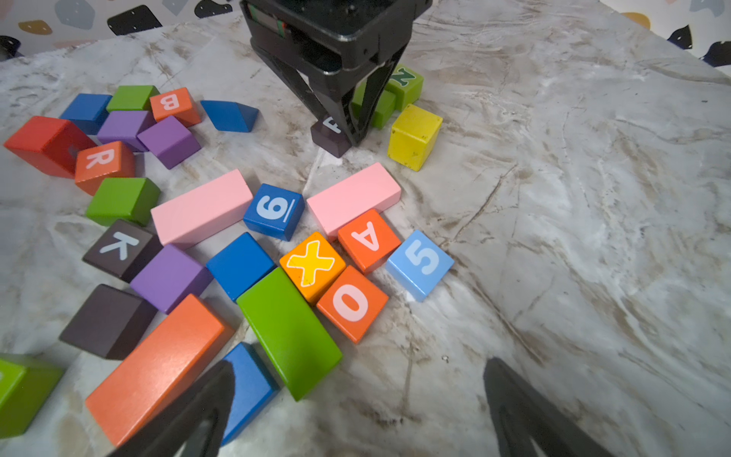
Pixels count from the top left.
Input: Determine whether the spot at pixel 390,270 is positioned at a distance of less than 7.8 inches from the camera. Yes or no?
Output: Yes
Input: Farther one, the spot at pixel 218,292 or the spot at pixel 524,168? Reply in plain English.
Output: The spot at pixel 524,168 lies farther out.
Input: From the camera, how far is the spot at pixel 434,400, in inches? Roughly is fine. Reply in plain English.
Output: Maybe 5 inches.
